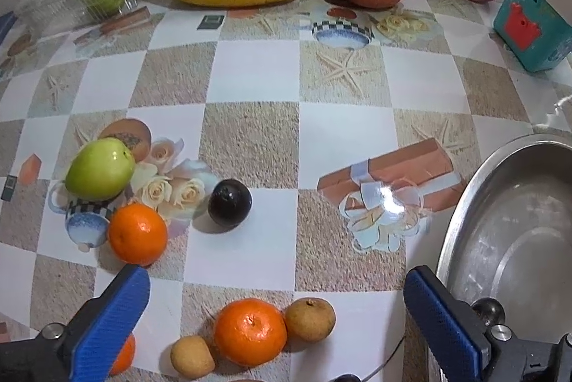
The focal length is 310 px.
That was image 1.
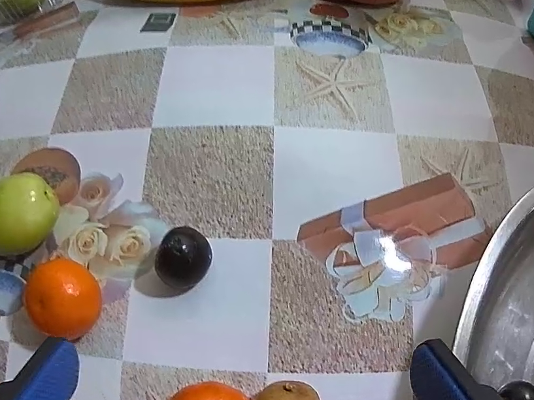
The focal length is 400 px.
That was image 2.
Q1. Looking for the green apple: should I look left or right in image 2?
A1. Left

